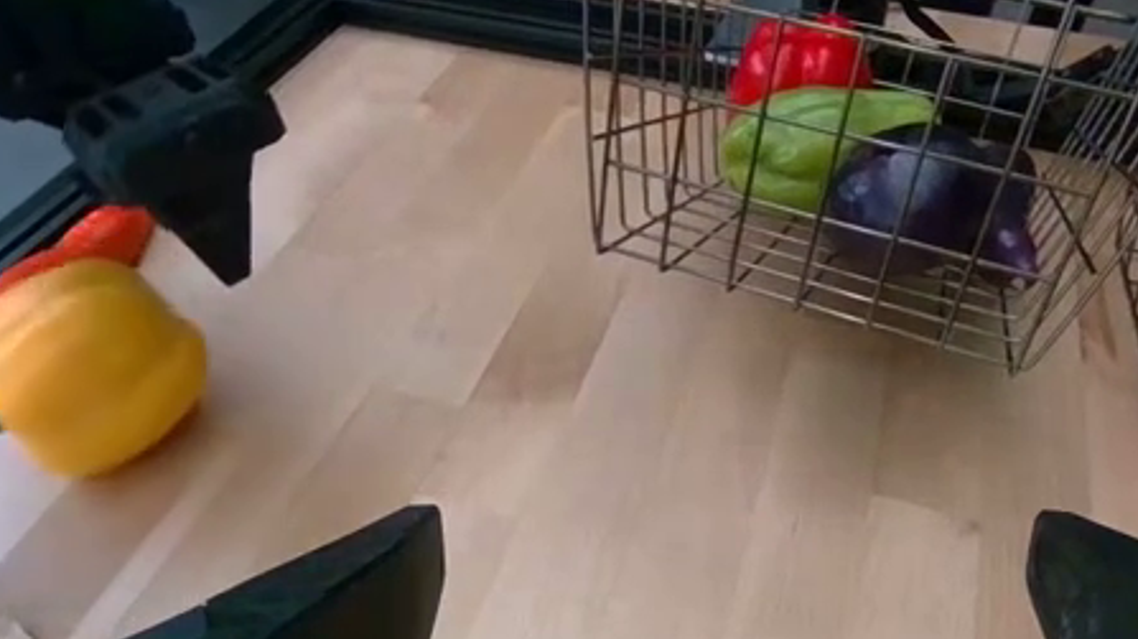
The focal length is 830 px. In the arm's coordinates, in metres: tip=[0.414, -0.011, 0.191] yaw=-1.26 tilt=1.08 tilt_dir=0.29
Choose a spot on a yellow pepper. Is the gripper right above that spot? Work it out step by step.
Yellow pepper: pixel (80, 357)
Where the gripper would land: below the image
Offset right in the image ≈ -0.231 m
Offset up in the image ≈ 0.166 m
Image right, in the arm's axes = (cos(yaw), sin(yaw)) = (cos(-1.26), sin(-1.26)) = (0.306, -0.952)
Image up, in the arm's axes = (-sin(yaw), cos(yaw)) = (0.952, 0.306)
Move = offset right · image right + offset up · image up = -0.231 · (0.306, -0.952) + 0.166 · (0.952, 0.306) = (0.087, 0.271) m
Goal = tip + move = (0.414, -0.011) + (0.087, 0.271) = (0.501, 0.260) m
Distance to move = √(0.087² + 0.271²) = 0.285 m
Lined up (within 0.02 m)? 0.285 ≥ 0.02, so no
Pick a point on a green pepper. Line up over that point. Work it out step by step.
Green pepper: pixel (798, 154)
Where the gripper would land: below the image
Offset right in the image ≈ 0.054 m
Offset up in the image ≈ 0.268 m
Image right, in the arm's axes = (cos(yaw), sin(yaw)) = (cos(-1.26), sin(-1.26)) = (0.306, -0.952)
Image up, in the arm's axes = (-sin(yaw), cos(yaw)) = (0.952, 0.306)
Move = offset right · image right + offset up · image up = 0.054 · (0.306, -0.952) + 0.268 · (0.952, 0.306) = (0.272, 0.031) m
Goal = tip + move = (0.414, -0.011) + (0.272, 0.031) = (0.686, 0.020) m
Distance to move = √(0.272² + 0.031²) = 0.274 m
Lined up to begin with (within 0.02 m)? 0.274 ≥ 0.02, so no
